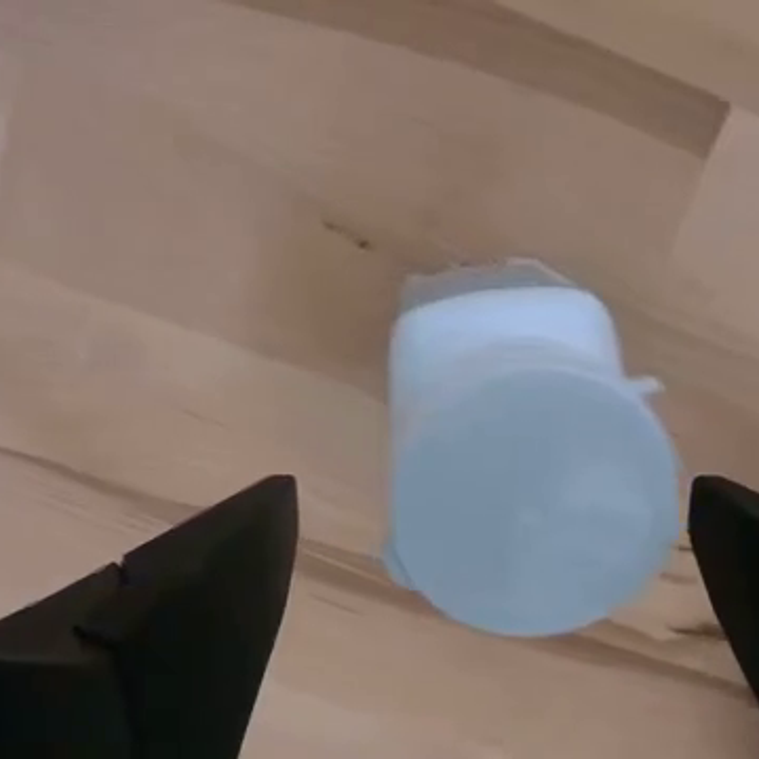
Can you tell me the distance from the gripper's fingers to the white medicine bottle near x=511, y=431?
About 0.023 m.

